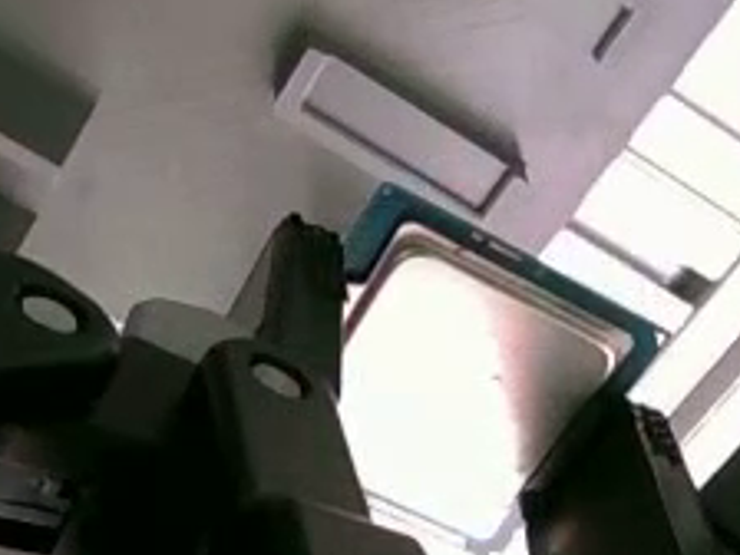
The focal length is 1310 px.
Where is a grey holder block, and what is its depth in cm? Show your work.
Location: (335, 100)
Endpoints: (288, 76), (495, 200)
Apparent size = √((495 - 288)² + (200 - 76)²) = 241 px
Physical size ≈ 5.5 cm
Depth = focal length · physical size / apparent size = 1310 · 5.5 / 241 = 29.9 cm
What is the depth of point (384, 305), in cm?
14.5
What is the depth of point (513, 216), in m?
0.315
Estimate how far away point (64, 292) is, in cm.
11.4
